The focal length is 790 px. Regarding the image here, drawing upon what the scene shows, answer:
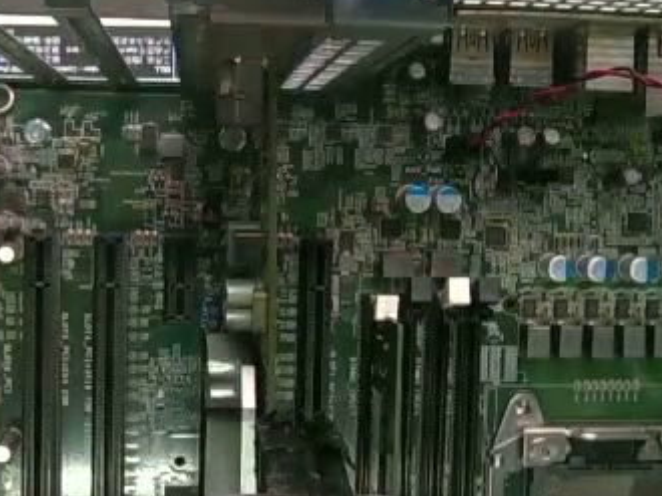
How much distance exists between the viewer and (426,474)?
0.830 feet

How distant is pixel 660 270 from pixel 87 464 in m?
0.189

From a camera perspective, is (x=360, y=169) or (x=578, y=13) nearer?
(x=578, y=13)

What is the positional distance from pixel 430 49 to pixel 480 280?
0.069 m

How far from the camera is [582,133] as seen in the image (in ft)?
0.836

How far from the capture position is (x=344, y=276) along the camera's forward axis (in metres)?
0.245

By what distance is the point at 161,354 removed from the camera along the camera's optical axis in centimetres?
23.8

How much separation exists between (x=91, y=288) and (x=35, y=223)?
25 millimetres

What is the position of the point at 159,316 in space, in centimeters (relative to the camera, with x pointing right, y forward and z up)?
(-5.2, 23.7, -2.1)

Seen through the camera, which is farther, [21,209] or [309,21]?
[21,209]

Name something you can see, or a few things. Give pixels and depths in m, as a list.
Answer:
- motherboard [522,258]: 0.254 m

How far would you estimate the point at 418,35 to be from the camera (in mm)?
141

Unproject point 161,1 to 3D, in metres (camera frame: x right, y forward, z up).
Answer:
(-0.029, 0.130, 0.042)

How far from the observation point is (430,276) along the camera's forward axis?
24.5cm

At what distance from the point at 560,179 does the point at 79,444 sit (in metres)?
0.169

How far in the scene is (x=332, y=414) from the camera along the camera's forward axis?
24.6 centimetres

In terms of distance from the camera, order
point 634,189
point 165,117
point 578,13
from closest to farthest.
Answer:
point 578,13
point 165,117
point 634,189

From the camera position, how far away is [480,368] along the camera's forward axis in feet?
0.834
